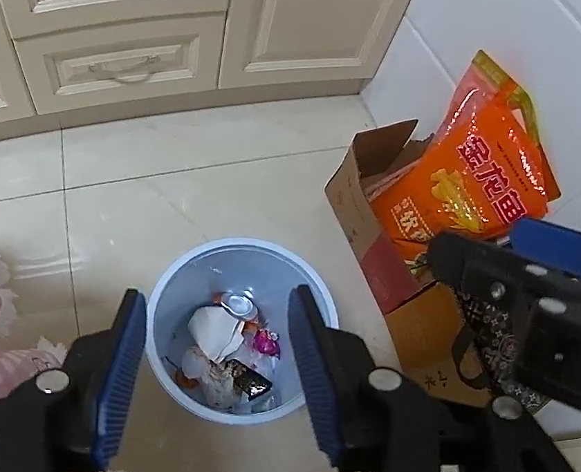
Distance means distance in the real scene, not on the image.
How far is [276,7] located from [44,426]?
83.1 centimetres

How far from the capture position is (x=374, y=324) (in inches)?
34.13

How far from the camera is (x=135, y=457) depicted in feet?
2.119

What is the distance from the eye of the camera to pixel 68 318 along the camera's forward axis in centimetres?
71.4

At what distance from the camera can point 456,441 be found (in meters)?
0.073

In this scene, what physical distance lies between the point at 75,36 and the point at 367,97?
0.758 metres

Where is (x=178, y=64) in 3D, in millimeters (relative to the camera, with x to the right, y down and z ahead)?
(-221, -350, 797)

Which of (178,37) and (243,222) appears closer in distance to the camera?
(178,37)

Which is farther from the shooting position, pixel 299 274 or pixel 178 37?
pixel 178 37

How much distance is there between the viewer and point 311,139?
1028mm

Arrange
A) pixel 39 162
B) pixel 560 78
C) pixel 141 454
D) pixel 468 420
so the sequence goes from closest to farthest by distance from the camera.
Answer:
pixel 468 420 < pixel 560 78 < pixel 141 454 < pixel 39 162

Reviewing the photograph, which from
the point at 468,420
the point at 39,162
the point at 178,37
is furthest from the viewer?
the point at 39,162

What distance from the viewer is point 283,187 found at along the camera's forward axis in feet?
3.112

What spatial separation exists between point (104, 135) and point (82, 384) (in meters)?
0.928

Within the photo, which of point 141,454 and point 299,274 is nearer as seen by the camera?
point 299,274

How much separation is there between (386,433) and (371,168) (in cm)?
88.3

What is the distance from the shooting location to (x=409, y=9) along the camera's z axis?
0.837 meters

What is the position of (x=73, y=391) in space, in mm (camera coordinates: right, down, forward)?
(-42, 33, 74)

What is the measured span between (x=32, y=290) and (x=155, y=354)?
1.328 ft

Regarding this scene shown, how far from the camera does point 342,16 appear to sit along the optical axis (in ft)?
2.684

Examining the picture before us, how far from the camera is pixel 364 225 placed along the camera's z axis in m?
0.798

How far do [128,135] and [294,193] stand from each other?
401 millimetres

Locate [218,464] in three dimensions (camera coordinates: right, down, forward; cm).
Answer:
(-11.0, 41.4, 68.0)
